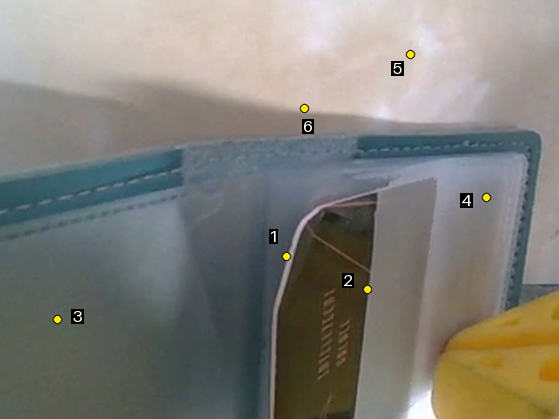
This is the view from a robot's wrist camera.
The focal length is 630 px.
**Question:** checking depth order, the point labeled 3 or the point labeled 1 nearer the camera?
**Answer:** the point labeled 3

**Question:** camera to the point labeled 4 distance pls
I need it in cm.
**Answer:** 14.5 centimeters

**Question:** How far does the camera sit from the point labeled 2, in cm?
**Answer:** 11.9 centimeters

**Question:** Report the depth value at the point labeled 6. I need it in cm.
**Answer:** 11.3 centimeters

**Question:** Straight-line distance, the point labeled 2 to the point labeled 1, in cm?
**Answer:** 1.9 centimeters

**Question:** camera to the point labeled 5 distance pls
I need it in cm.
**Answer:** 12.5 centimeters

